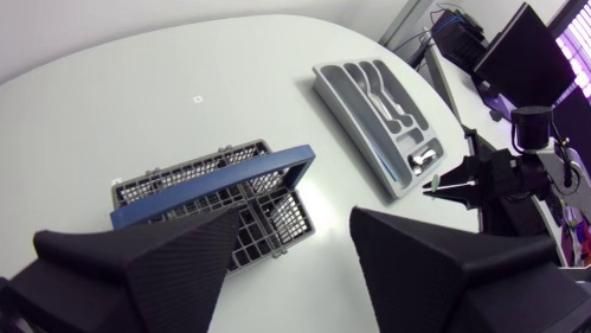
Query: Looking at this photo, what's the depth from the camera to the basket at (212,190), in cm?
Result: 21.0
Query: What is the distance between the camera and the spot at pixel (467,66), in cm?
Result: 116.8
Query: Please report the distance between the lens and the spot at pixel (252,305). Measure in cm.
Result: 37.1
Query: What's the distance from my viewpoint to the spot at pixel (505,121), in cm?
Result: 113.7
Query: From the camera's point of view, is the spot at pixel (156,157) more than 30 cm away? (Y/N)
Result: Y
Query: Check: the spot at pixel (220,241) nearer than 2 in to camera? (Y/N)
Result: N
